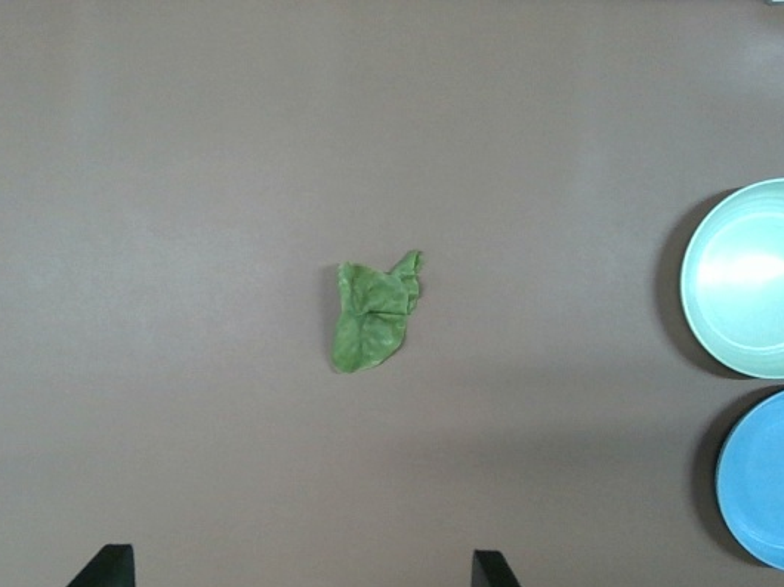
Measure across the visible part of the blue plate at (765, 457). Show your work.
Real span ~ 16.3 cm
Edge pixels: (762, 402), (762, 561)
Span in pixels = 561 - 402 = 159 px
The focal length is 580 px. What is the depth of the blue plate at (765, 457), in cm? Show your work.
Distance from the camera = focal length * real span / span in pixels = 580 * 16.3 / 159 = 59.5 cm
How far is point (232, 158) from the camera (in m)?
0.587
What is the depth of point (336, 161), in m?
0.586
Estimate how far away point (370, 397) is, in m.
0.601
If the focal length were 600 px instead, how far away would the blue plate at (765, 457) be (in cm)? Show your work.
Distance from the camera = focal length * real span / span in pixels = 600 * 16.3 / 159 = 61.5 cm
